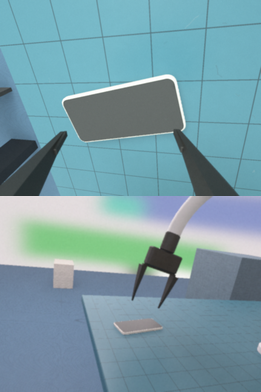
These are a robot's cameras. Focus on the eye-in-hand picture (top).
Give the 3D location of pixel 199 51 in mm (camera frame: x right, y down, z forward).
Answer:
(70, -47, 176)

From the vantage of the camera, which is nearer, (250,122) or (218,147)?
(250,122)

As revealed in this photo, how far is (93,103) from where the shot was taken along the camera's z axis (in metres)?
0.224

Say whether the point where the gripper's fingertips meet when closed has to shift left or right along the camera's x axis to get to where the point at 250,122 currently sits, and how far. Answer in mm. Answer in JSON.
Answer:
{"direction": "right", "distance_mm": 145}

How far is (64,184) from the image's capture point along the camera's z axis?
0.329 metres

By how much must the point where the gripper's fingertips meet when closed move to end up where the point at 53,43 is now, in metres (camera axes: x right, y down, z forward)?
(-0.084, -0.095, 0.056)

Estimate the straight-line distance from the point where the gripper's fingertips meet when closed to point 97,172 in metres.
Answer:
0.176

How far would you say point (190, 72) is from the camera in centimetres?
18.8

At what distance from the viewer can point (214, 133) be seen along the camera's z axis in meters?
0.213

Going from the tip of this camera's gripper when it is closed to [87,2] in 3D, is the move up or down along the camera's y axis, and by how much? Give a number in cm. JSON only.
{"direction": "up", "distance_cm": 12.9}

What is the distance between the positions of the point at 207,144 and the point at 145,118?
0.086 m

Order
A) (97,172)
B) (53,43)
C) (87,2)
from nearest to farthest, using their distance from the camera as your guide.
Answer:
(87,2) < (53,43) < (97,172)

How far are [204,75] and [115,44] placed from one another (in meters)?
0.102

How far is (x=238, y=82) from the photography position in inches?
7.14

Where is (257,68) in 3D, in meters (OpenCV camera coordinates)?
(0.125, -0.029, 0.171)

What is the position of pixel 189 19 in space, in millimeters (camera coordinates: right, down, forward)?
(56, -75, 166)

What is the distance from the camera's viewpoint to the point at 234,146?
0.215 metres

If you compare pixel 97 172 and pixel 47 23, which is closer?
pixel 47 23

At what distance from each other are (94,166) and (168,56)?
0.702 ft

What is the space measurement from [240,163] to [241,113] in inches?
2.95

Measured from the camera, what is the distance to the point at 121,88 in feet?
0.673

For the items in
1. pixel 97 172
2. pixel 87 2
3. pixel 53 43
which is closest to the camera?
pixel 87 2

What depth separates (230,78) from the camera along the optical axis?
18.1 centimetres

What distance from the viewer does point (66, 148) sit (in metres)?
0.284

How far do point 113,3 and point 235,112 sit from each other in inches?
6.96

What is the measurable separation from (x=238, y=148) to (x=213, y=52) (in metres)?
0.127
